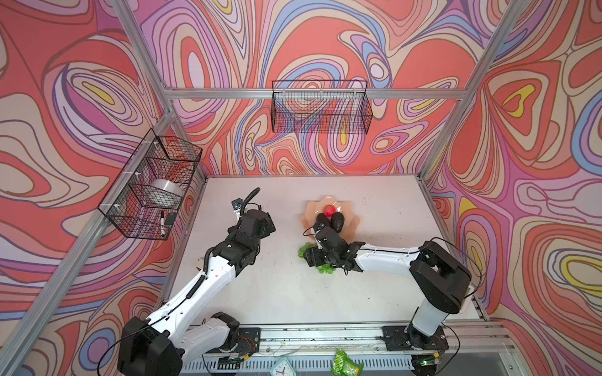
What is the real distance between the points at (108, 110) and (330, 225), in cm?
84.5
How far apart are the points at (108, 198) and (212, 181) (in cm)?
60.9
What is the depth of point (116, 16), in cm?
70.0
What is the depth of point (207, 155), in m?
1.17
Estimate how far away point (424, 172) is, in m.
1.25
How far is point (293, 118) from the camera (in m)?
1.04
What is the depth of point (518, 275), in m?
0.72
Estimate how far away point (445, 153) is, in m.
1.09
